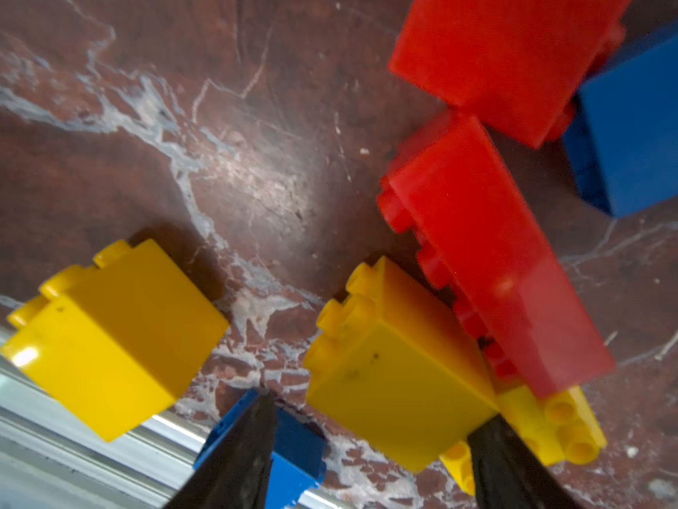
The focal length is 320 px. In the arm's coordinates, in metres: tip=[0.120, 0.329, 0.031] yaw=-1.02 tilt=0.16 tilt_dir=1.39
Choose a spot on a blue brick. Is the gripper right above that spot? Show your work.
Blue brick: pixel (297, 452)
Where the gripper would land: (362, 410)
Gap right in the picture ≈ -0.027 m
Gap up in the picture ≈ -0.038 m
Picture right, in the arm's axes = (cos(yaw), sin(yaw)) = (cos(-1.02), sin(-1.02)) = (0.523, -0.852)
Picture up, in the arm's axes = (-sin(yaw), cos(yaw)) = (0.852, 0.523)
Move = gap right × picture right + gap up × picture up = -0.027 × (0.523, -0.852) + (-0.038) × (0.852, 0.523) = (-0.046, 0.003) m
Goal = tip + move = (0.120, 0.329) + (-0.046, 0.003) = (0.074, 0.332) m
Length of the move = √((-0.046)² + 0.003²) = 0.046 m
Lined up (within 0.02 m)? 0.046 ≥ 0.02, so no
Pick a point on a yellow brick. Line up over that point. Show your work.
Yellow brick: pixel (395, 373)
Where the gripper would land: (362, 410)
Gap right in the picture ≈ 0.009 m
Gap up in the picture ≈ 0.022 m
Picture right, in the arm's axes = (cos(yaw), sin(yaw)) = (cos(-1.02), sin(-1.02)) = (0.523, -0.852)
Picture up, in the arm's axes = (-sin(yaw), cos(yaw)) = (0.852, 0.523)
Move = gap right × picture right + gap up × picture up = 0.009 × (0.523, -0.852) + 0.022 × (0.852, 0.523) = (0.023, 0.004) m
Goal = tip + move = (0.120, 0.329) + (0.023, 0.004) = (0.143, 0.333) m
Length of the move = √(0.023² + 0.004²) = 0.023 m
Already lined up (within 0.02 m)? 0.023 ≥ 0.02, so no
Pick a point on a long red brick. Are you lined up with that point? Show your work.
Long red brick: pixel (489, 256)
Where the gripper would land: (362, 410)
Gap right in the picture ≈ 0.027 m
Gap up in the picture ≈ 0.052 m
Picture right, in the arm's axes = (cos(yaw), sin(yaw)) = (cos(-1.02), sin(-1.02)) = (0.523, -0.852)
Picture up, in the arm's axes = (-sin(yaw), cos(yaw)) = (0.852, 0.523)
Move = gap right × picture right + gap up × picture up = 0.027 × (0.523, -0.852) + 0.052 × (0.852, 0.523) = (0.058, 0.004) m
Goal = tip + move = (0.120, 0.329) + (0.058, 0.004) = (0.178, 0.333) m
Length of the move = √(0.058² + 0.004²) = 0.058 m
Lined up (within 0.02 m)? 0.058 ≥ 0.02, so no
